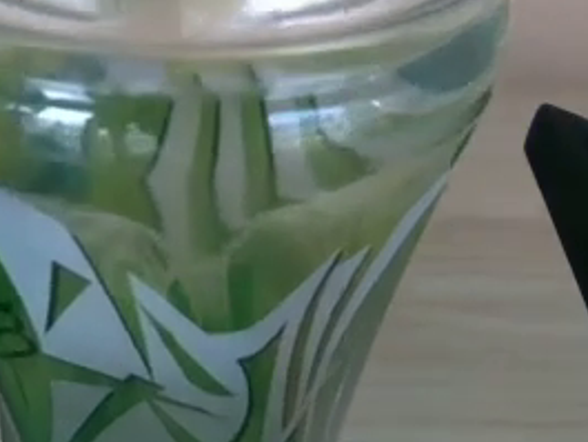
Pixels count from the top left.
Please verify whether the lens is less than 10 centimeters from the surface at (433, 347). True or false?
False.
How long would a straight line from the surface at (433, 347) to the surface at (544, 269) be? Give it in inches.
Straight line: 2 inches.
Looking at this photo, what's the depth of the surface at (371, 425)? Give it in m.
I'd estimate 0.21 meters.
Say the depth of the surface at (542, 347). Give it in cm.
I'd estimate 24 centimeters.
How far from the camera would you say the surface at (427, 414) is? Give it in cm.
It's about 22 centimeters away.
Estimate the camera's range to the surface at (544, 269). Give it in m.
Its depth is about 0.26 meters.
